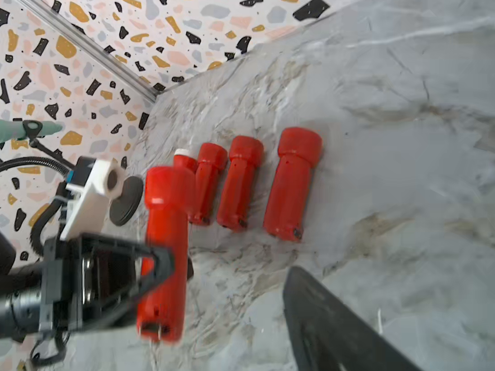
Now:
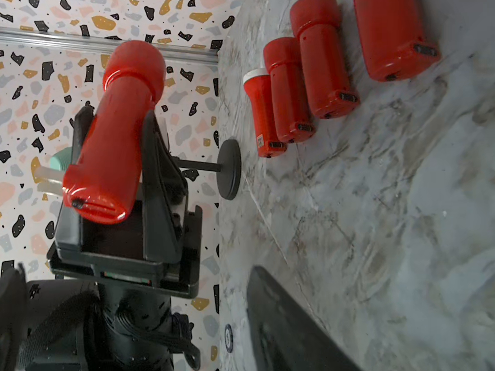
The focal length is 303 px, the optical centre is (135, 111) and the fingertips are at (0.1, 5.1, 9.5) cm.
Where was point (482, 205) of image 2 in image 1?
[282, 337]
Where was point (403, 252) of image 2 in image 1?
[229, 340]
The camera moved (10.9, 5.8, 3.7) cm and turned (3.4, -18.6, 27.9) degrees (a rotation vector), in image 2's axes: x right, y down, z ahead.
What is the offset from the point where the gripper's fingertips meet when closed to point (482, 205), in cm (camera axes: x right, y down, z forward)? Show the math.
Same point in image 1: (282, 337)
Lens distortion: small, but non-square pixels can throw off triangulation
Estimated depth ≈ 17.5 cm
Right of the camera ≈ 20.1 cm
Down from the camera ≈ 5.1 cm
Offset = (right, down, depth) − fingertips = (20.1, 5.1, 17.5) − (0.1, 5.1, 9.5) = (20.0, 0.0, 8.0) cm
Between the fingers? no
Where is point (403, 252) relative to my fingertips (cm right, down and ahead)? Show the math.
Same point in image 1: (229, 340)
Lens distortion: small, but non-square pixels can throw off triangulation
Estimated depth ≈ 22.1 cm
Right of the camera ≈ 19.6 cm
Down from the camera ≈ 9.6 cm
Offset = (right, down, depth) − fingertips = (19.6, 9.6, 22.1) − (0.1, 5.1, 9.5) = (19.5, 4.5, 12.6) cm
Between the fingers? no
